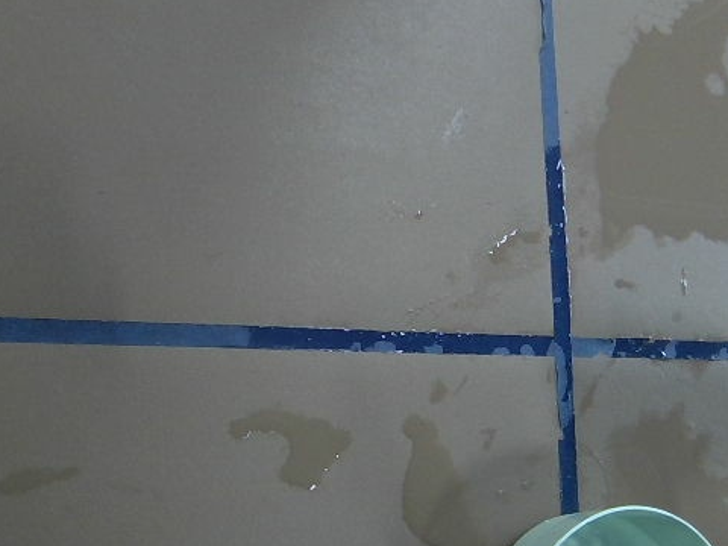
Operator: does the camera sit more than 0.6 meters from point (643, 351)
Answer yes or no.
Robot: No.
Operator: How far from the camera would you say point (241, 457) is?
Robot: 0.293 meters.
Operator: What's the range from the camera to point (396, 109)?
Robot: 0.345 meters.
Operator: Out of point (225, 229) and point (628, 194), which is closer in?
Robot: Point (225, 229).
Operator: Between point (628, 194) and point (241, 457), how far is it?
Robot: 0.247 meters.
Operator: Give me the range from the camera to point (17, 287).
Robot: 0.272 meters.
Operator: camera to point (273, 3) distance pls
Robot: 0.331 meters.
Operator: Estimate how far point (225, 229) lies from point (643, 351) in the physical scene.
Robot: 0.227 meters.
